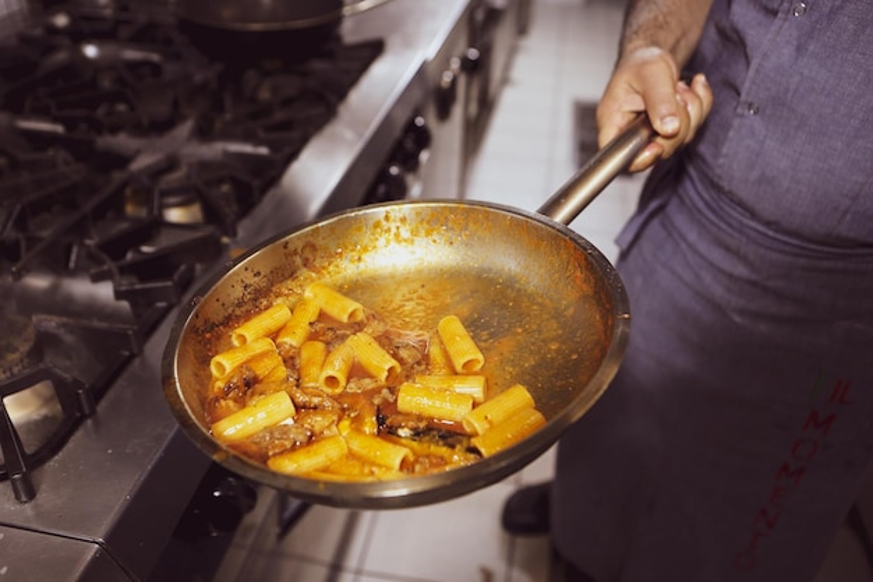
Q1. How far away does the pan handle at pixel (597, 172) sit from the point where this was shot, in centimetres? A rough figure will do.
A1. 75cm

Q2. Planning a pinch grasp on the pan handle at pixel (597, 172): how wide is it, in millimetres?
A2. 22mm

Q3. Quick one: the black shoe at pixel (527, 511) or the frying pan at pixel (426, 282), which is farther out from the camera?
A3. The black shoe

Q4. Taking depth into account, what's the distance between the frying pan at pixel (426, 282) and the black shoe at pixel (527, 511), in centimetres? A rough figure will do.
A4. 58cm

